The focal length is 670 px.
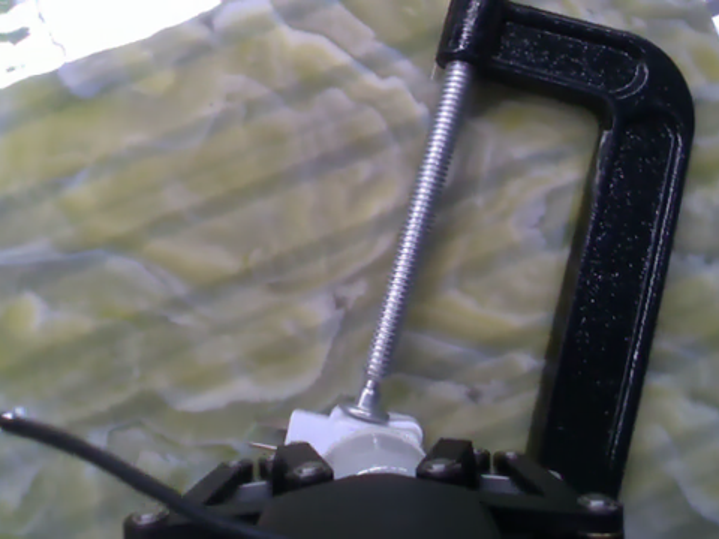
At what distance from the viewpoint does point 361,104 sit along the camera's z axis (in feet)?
1.138

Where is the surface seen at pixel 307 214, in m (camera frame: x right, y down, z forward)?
(-0.026, -0.028, 0.344)

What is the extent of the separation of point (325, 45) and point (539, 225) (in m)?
0.144

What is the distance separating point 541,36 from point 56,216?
25.7cm

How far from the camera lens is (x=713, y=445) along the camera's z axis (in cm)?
33.1

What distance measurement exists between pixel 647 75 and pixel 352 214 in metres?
0.162

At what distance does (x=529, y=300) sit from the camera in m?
0.338

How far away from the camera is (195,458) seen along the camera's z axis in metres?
0.338

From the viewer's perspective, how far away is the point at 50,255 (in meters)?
0.346

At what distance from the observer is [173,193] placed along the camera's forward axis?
1.137ft

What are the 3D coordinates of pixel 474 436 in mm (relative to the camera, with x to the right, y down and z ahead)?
(57, 83, 335)

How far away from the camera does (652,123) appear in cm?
32.9

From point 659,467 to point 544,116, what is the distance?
18.5 cm

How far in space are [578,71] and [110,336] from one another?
0.873ft

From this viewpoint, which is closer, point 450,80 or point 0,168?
point 450,80

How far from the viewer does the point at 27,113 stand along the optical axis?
13.82 inches

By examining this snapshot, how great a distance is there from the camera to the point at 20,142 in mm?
350

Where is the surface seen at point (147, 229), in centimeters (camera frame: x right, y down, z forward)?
(-10.6, -2.0, 34.6)

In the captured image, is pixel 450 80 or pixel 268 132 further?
pixel 268 132

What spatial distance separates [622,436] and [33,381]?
287mm
